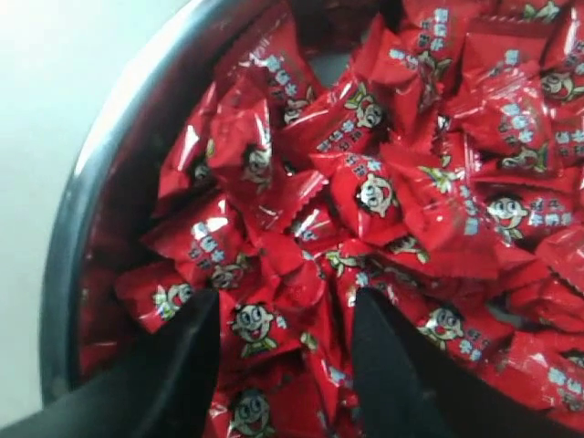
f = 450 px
Quick one: point (x=469, y=199) nearer the lens than point (x=489, y=393)? Write 1 for yes and 0 for no. -> 0
Quick one: point (x=133, y=307) nearer the lens than point (x=59, y=106)? Write 1 for yes and 0 for no. -> 1
Camera distance of point (x=255, y=42)? -> about 0.136 metres
